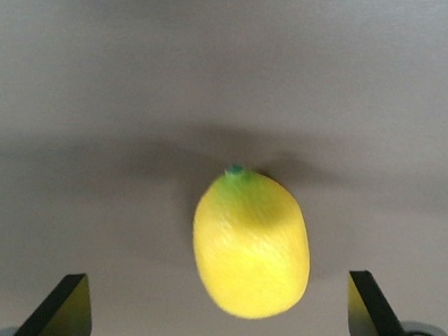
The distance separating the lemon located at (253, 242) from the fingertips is 1.9 inches.
